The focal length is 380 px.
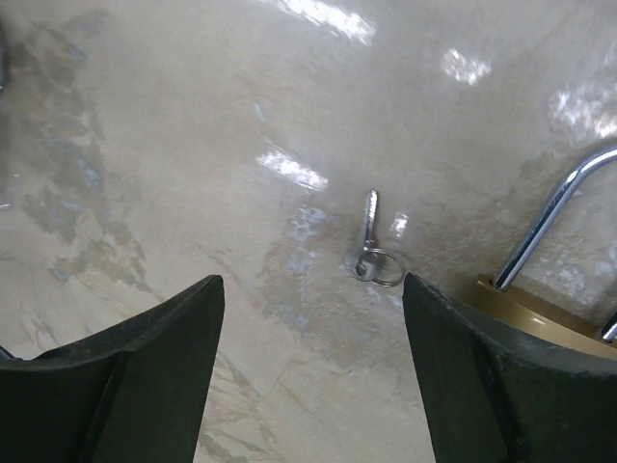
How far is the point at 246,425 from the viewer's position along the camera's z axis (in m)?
0.26

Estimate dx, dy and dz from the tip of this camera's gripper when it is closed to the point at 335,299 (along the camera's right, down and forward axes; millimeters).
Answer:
(11, 14, 48)

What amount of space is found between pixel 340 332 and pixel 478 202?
3.80 inches

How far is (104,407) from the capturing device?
6.6cm

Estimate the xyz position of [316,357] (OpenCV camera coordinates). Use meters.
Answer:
(0.000, 0.068, 0.214)

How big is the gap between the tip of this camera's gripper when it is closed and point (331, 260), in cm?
4.3

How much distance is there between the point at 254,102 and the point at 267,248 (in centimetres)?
7.4

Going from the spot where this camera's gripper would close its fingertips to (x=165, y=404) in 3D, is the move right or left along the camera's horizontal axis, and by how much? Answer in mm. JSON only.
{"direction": "left", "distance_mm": 35}

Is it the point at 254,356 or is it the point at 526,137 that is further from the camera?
the point at 254,356

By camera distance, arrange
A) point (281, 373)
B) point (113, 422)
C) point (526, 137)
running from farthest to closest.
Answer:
point (281, 373) > point (526, 137) > point (113, 422)

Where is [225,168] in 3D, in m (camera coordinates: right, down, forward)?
(-0.048, -0.037, 0.200)

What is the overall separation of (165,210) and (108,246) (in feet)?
0.22

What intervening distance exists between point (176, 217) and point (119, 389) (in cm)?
16.7

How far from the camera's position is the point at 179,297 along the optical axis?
4.59 inches

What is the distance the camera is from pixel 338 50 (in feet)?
0.52

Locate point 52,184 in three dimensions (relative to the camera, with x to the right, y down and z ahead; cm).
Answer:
(-18.7, -3.7, 26.5)

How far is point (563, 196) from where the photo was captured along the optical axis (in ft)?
0.46

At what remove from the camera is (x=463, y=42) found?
0.14 m

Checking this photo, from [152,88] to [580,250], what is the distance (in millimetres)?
217

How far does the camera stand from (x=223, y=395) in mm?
259

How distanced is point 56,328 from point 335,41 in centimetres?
32.8

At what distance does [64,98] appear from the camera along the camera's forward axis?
0.23m

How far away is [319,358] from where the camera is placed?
0.701ft

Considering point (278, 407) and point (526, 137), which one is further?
point (278, 407)

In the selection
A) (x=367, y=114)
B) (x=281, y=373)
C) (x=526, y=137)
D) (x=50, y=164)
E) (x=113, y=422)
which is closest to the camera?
(x=113, y=422)

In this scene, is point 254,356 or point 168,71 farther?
point 254,356

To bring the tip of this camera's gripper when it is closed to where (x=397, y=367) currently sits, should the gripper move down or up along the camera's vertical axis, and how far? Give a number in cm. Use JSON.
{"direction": "down", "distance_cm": 4.8}
